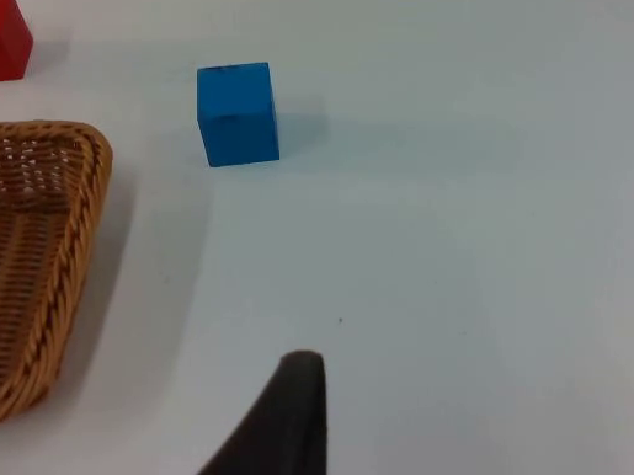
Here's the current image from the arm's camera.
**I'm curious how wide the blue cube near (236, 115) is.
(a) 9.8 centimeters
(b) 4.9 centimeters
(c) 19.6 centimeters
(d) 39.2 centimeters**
(b)

